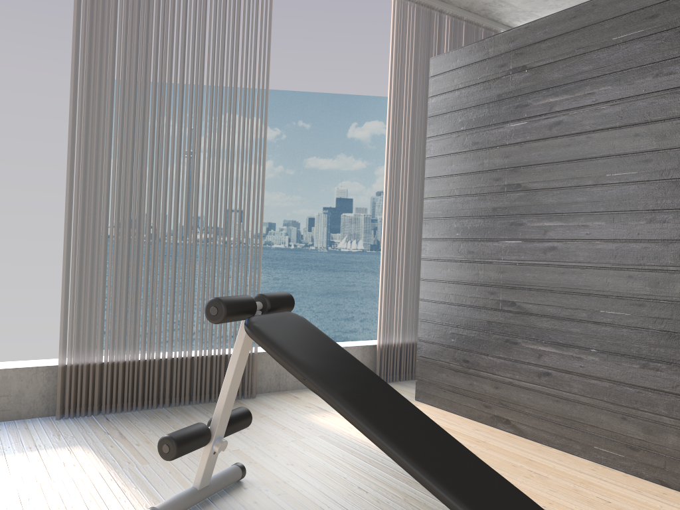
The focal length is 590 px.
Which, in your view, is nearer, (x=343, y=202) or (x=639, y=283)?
(x=639, y=283)

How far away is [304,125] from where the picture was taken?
32.7 meters

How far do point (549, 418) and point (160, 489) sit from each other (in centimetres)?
183

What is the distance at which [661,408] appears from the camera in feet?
8.00

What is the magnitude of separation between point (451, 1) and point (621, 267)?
258cm

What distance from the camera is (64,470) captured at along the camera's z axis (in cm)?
231

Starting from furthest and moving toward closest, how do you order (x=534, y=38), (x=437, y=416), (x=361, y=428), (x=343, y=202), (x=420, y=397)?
(x=343, y=202) > (x=420, y=397) > (x=437, y=416) > (x=534, y=38) > (x=361, y=428)

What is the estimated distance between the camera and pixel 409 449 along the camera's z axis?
5.30ft

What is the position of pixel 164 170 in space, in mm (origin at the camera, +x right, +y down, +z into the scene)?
(-962, -464, 3226)

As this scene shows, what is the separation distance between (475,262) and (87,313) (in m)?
2.09

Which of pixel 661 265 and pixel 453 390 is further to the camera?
pixel 453 390

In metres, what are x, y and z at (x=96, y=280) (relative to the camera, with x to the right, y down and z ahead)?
(-1.26, 0.13, 3.05)

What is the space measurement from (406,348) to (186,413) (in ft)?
5.64

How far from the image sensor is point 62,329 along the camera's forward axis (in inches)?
116

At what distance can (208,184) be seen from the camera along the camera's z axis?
3385 mm

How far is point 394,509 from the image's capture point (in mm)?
2086

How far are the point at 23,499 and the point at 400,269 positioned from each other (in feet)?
9.06

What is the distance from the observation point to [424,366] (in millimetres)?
3626

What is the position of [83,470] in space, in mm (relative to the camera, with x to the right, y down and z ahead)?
(-1011, 849, 2321)

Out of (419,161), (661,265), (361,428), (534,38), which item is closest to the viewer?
(361,428)

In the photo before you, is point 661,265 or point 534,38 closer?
point 661,265

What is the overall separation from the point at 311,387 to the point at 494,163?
1993mm

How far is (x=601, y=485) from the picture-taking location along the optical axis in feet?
7.89
